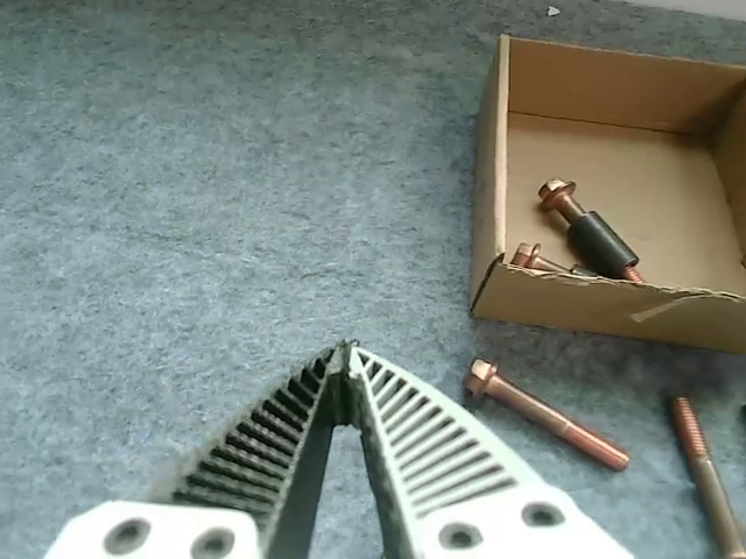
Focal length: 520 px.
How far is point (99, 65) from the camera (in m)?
0.347
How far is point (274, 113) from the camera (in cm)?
32.9
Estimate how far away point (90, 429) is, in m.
0.220
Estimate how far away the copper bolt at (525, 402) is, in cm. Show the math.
True size ≈ 7.4 cm
Edges: (469, 372), (628, 457)
Size in pixels = √((628 - 469)² + (457 - 372)²) = 180 px
Distance from the camera = focal length · true size / size in pixels = 520 · 7.4 / 180 = 21.4 cm
